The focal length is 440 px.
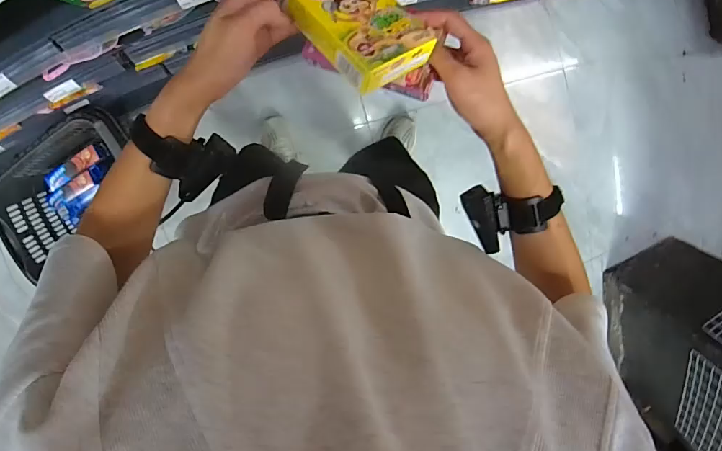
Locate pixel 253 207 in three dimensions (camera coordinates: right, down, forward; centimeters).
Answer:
(-12.7, -2.0, 51.0)

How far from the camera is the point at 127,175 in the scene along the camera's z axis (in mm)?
347

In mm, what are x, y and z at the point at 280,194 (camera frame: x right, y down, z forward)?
(-95, -36, 514)

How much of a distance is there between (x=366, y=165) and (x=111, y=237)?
0.540 m

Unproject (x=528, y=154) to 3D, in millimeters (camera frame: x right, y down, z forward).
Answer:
(164, -66, 405)

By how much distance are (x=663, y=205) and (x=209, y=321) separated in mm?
2402

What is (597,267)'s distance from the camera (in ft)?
6.314

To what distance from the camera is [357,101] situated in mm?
1472

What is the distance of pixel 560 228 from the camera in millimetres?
423

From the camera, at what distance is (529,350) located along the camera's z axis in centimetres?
25.7

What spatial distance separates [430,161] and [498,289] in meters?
1.395

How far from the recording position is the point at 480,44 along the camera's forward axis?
0.396 meters

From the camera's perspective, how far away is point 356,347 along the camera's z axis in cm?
22.5

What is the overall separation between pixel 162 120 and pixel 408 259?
0.235 metres

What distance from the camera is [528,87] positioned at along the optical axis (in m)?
1.635

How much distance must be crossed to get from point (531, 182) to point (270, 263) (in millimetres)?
263

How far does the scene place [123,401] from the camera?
7.05 inches

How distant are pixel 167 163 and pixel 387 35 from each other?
227 millimetres
